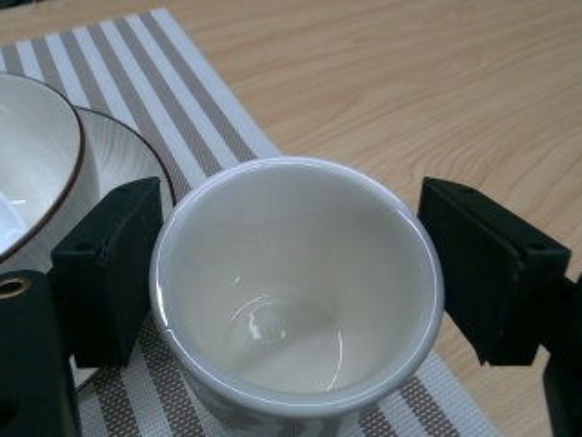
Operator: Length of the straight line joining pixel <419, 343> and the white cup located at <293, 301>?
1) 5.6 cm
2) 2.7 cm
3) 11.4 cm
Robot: 1
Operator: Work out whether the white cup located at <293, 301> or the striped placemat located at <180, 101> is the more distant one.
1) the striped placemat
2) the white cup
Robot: 1
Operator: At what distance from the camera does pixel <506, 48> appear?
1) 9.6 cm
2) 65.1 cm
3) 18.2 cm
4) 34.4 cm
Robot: 4
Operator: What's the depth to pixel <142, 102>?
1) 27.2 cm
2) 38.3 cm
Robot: 1
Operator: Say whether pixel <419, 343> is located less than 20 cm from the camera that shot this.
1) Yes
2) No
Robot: 1
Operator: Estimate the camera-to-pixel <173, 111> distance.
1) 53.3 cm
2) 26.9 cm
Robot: 2
